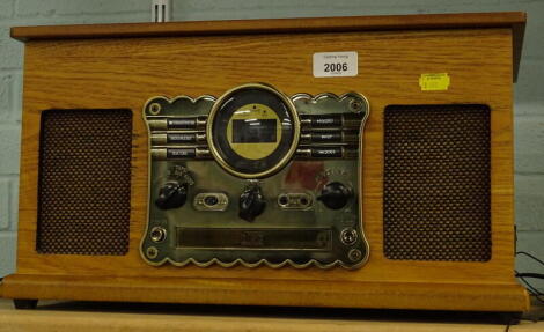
### Between the metal faceplate at (281,190) and the white auction label at (335,64), what's the distance?
Roughly 12.4 cm in a straight line.

### The circular display bezel — depth?
103.0 cm.

### In the actual world, the circular display bezel at (272,156) is how far from the mesh speaker cover at (436,183)?
15.0 cm or so.

### Say the depth of the point at (441,213).
Roughly 101.4 cm.

### Find the depth of the mesh speaker cover at (436,183).
Approximately 101.7 cm.

### Distance of the white auction label from the lens?
I'd say 102.7 cm.

